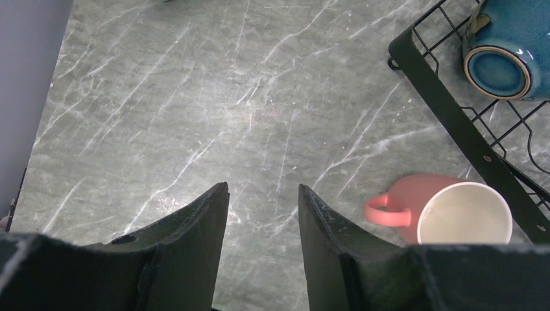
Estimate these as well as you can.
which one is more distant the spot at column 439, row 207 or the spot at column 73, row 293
The spot at column 439, row 207.

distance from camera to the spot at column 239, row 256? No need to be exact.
34 centimetres.

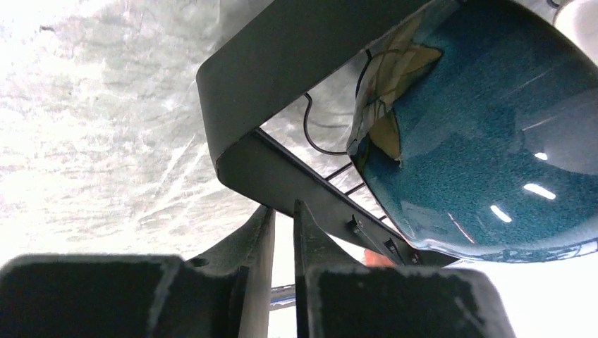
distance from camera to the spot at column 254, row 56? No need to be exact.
10 centimetres.

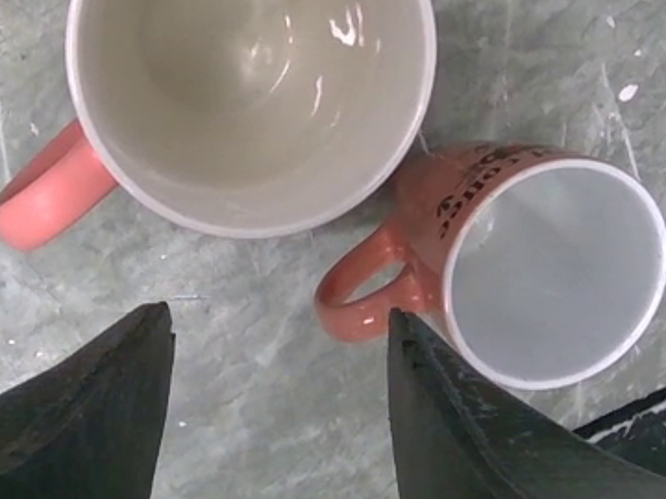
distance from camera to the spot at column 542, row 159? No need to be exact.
22 centimetres.

